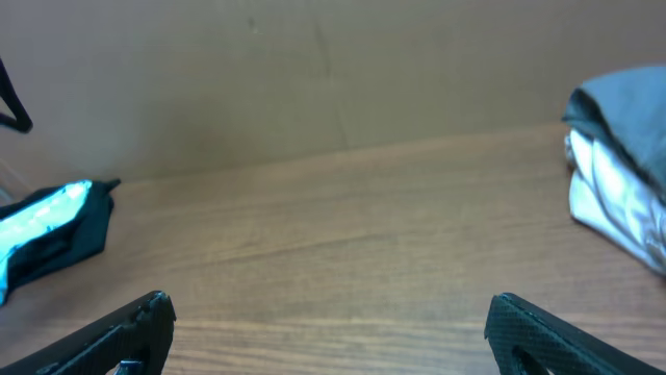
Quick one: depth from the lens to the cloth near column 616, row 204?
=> 296 mm.
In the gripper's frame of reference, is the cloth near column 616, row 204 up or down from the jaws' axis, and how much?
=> 66 mm down.
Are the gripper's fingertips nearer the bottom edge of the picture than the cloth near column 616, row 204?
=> Yes.
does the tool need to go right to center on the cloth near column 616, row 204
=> Yes.
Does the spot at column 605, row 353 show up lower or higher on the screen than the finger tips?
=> Lower.
